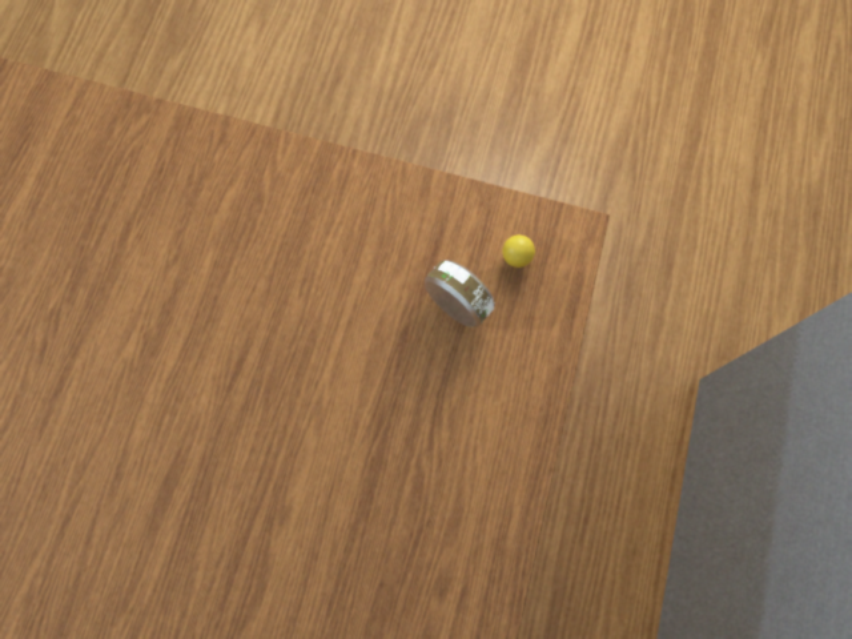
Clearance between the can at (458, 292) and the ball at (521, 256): 6.1 centimeters
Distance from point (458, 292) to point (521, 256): 11.4 centimeters
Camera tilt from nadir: 17 degrees
